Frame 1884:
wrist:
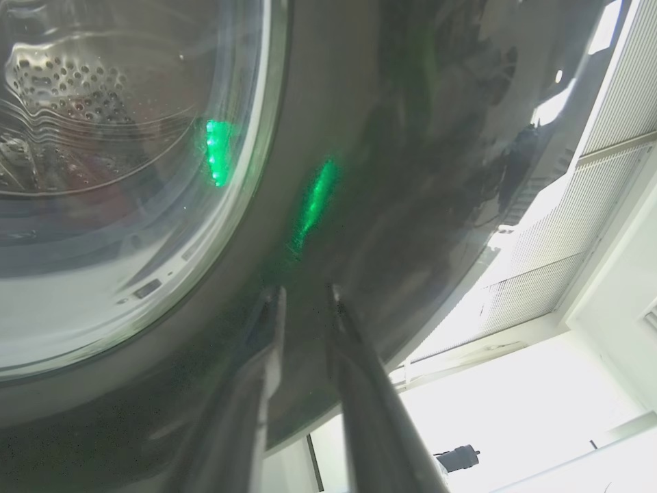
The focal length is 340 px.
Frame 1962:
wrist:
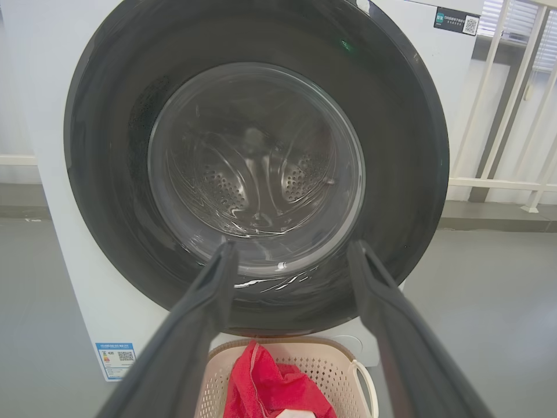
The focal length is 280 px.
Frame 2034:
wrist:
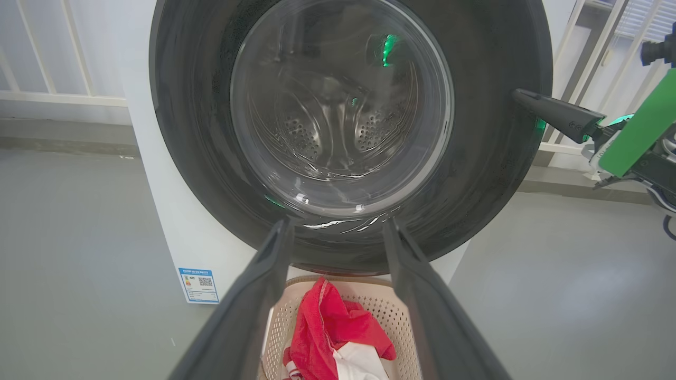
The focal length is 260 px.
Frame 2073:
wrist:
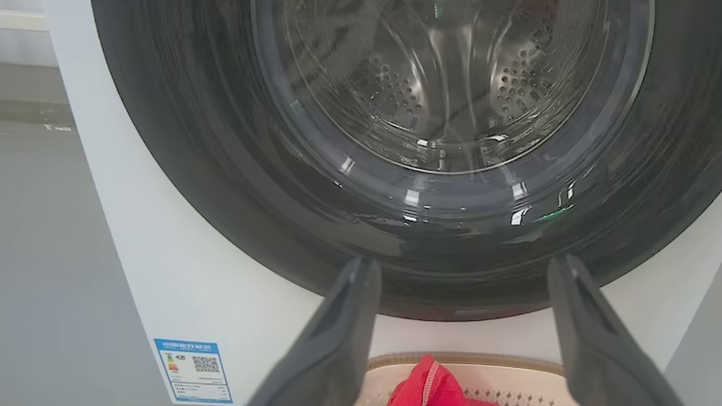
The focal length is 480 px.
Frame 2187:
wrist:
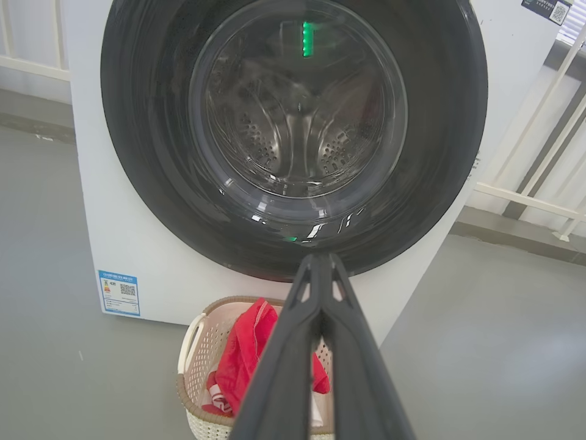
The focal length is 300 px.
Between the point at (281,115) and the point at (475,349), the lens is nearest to the point at (281,115).
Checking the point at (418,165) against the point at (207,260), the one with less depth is the point at (418,165).
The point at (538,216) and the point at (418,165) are 4.9 feet apart.
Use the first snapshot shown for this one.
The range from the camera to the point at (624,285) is 8.2 feet.
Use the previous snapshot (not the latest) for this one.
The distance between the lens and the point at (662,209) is 1.2 feet.
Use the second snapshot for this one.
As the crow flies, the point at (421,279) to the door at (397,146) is 2.7 feet.
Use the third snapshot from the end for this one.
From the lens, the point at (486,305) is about 2.4 feet away.
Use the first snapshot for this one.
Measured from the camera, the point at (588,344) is 9.3 feet away.
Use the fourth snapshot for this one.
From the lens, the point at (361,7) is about 1.3 feet away.
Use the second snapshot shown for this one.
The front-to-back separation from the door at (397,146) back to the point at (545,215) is 3.4 feet.
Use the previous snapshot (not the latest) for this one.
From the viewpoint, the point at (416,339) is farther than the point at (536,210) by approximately 0.3 feet.
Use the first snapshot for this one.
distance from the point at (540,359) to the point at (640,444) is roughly 6.0 feet
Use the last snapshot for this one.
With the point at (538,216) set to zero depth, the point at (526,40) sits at -3.5 feet.
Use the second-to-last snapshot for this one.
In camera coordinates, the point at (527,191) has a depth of 1.4 feet.
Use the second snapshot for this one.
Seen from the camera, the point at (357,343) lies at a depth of 1.8 feet.
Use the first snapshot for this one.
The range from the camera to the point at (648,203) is 7.2 feet.
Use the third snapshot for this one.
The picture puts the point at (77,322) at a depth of 1.6 feet.
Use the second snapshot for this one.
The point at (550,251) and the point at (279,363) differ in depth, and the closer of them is the point at (279,363).
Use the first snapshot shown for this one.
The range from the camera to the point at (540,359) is 9.3 feet.
